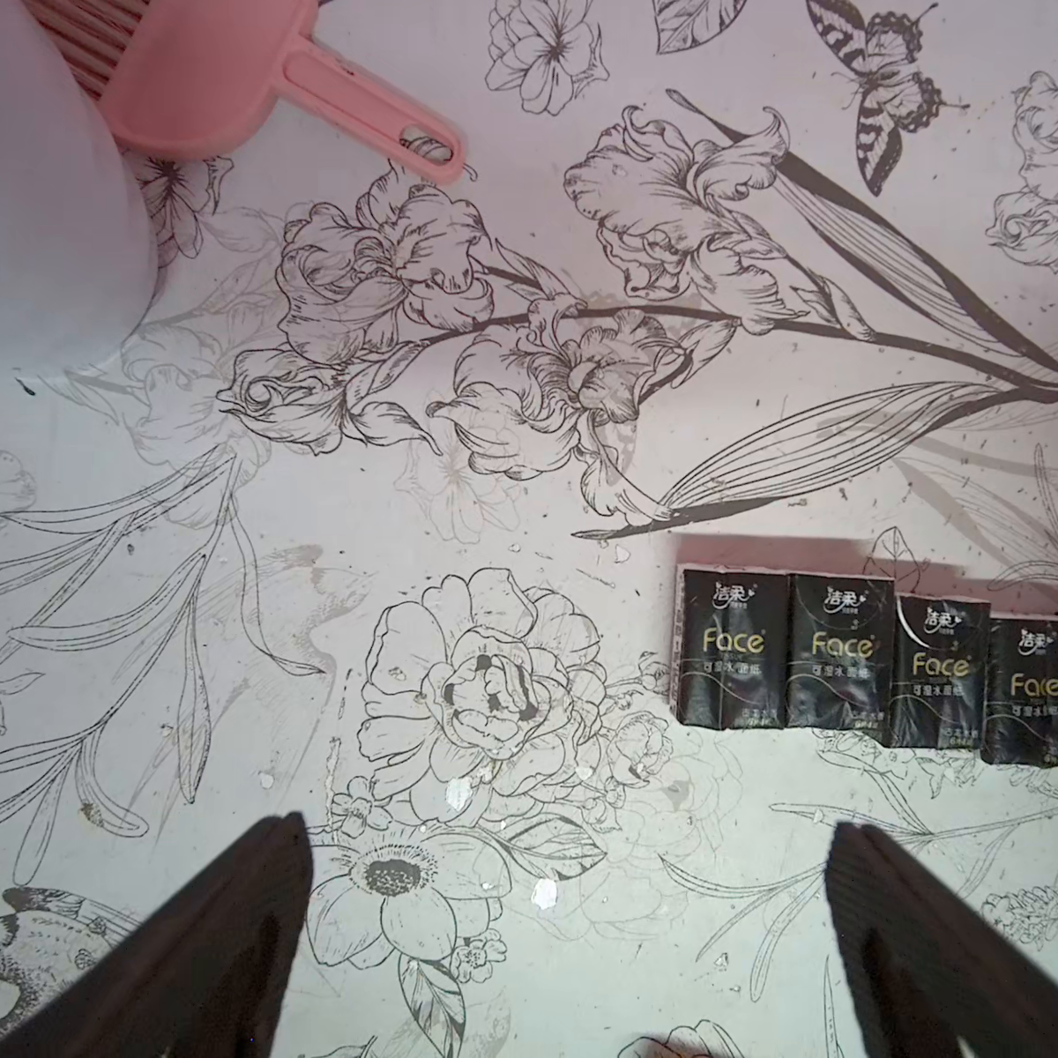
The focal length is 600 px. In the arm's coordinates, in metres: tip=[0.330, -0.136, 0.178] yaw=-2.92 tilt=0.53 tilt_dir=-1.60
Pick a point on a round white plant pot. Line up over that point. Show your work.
Round white plant pot: pixel (10, 270)
Going straight down, the gripper lands at: (521, 661)
Error right in the picture ≈ -0.146 m
Error up in the picture ≈ 0.119 m
Picture right, in the arm's axes = (cos(yaw), sin(yaw)) = (cos(-2.92), sin(-2.92)) = (-0.976, -0.220)
Picture up, in the arm's axes = (-sin(yaw), cos(yaw)) = (0.220, -0.976)
Move = error right × picture right + error up × picture up = -0.146 × (-0.976, -0.220) + 0.119 × (0.220, -0.976) = (0.169, -0.084) m
Goal = tip + move = (0.330, -0.136) + (0.169, -0.084) = (0.499, -0.220) m
Length of the move = √(0.169² + (-0.084)²) = 0.189 m
Lined up to begin with (within 0.02 m)? 0.189 ≥ 0.02, so no
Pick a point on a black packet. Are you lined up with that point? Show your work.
Black packet: pixel (838, 607)
Going straight down, the gripper lands at: (521, 661)
Error right in the picture ≈ 0.133 m
Error up in the picture ≈ 0.021 m
Picture right, in the arm's axes = (cos(yaw), sin(yaw)) = (cos(-2.92), sin(-2.92)) = (-0.976, -0.220)
Picture up, in the arm's axes = (-sin(yaw), cos(yaw)) = (0.220, -0.976)
Move = error right × picture right + error up × picture up = 0.133 × (-0.976, -0.220) + 0.021 × (0.220, -0.976) = (-0.125, -0.050) m
Goal = tip + move = (0.330, -0.136) + (-0.125, -0.050) = (0.205, -0.186) m
Length of the move = √((-0.125)² + (-0.050)²) = 0.135 m
Lined up (within 0.02 m)? 0.135 ≥ 0.02, so no
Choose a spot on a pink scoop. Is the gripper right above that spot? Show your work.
Pink scoop: pixel (215, 56)
Going straight down, the gripper lands at: (521, 661)
Error right in the picture ≈ -0.125 m
Error up in the picture ≈ 0.235 m
Picture right, in the arm's axes = (cos(yaw), sin(yaw)) = (cos(-2.92), sin(-2.92)) = (-0.976, -0.220)
Picture up, in the arm's axes = (-sin(yaw), cos(yaw)) = (0.220, -0.976)
Move = error right × picture right + error up × picture up = -0.125 × (-0.976, -0.220) + 0.235 × (0.220, -0.976) = (0.174, -0.202) m
Goal = tip + move = (0.330, -0.136) + (0.174, -0.202) = (0.504, -0.338) m
Length of the move = √(0.174² + (-0.202)²) = 0.267 m
Lined up (within 0.02 m)? 0.267 ≥ 0.02, so no
